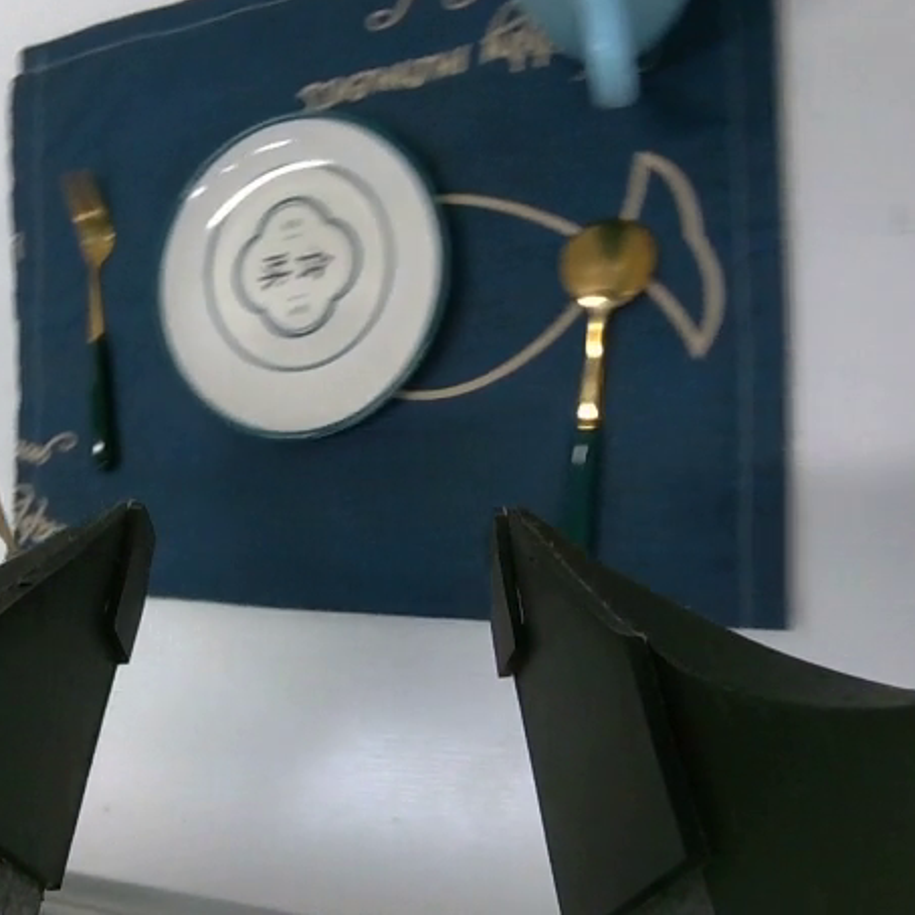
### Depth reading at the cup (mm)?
Maybe 292 millimetres.

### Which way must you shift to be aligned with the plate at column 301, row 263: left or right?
That's left.

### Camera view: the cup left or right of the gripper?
Looks like right.

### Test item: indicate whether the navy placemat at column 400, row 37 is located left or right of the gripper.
I'm going with right.

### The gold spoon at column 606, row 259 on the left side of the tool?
no

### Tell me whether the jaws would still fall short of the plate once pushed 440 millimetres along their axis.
no

